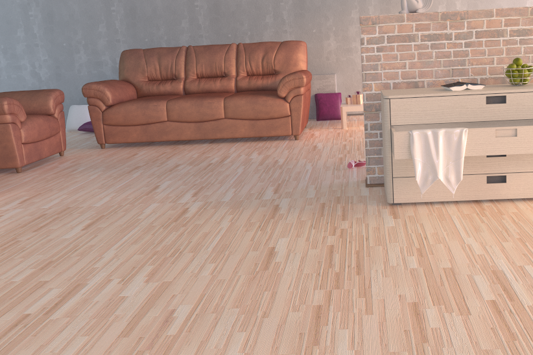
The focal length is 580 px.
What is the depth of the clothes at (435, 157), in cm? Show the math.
Opposite edges: (452, 128), (452, 195)
Actual size ≈ 34.1 cm
Size in pixels = 195 − 128 = 67 px
Distance from the camera = focal length × actual size ÷ size in pixels = 580 × 34.1 ÷ 67 = 295.2 cm
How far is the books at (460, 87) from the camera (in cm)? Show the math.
Opposite edges: (443, 87), (483, 84)
Actual size ≈ 22.5 cm
Size in pixels = √((483 − 443)² + (87 − 84)²) = 40 px
Distance from the camera = focal length × actual size ÷ size in pixels = 580 × 22.5 ÷ 40 = 326.2 cm
